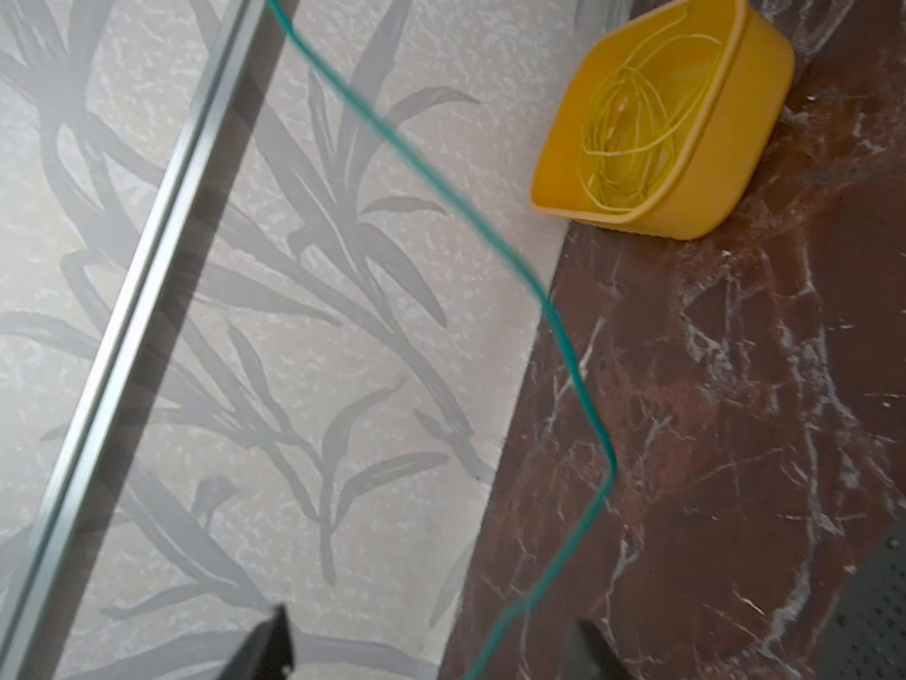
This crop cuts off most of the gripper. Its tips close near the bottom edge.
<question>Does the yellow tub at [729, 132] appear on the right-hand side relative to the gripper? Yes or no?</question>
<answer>Yes.</answer>
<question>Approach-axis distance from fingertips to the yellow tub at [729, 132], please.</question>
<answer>32.3 cm.</answer>
